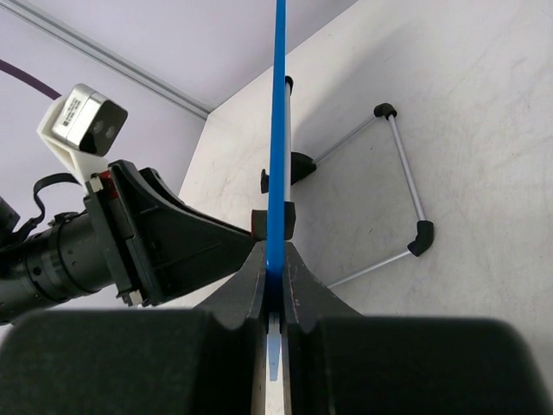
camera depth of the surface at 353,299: 26.3 centimetres
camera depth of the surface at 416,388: 2.9 centimetres
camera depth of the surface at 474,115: 23.7 centimetres
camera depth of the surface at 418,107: 28.4 centimetres
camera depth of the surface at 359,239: 28.2 centimetres
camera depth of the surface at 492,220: 20.0 centimetres
